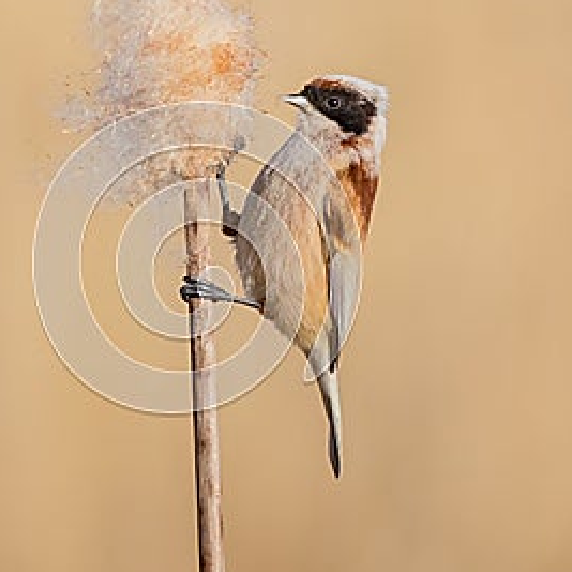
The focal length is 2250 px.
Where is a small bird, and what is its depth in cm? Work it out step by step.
Position in the image: (309, 226)
Endpoints: (330, 76), (335, 474)
Apparent span = sqrt((335 - 330)**2 + (474 - 76)**2) = 398 px
True span ~ 10.2 cm
Depth = focal length * true span / apparent span = 2250 * 10.2 / 398 = 57.7 cm
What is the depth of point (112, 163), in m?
0.55
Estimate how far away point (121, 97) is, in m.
0.53
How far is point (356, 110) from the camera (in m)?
0.58
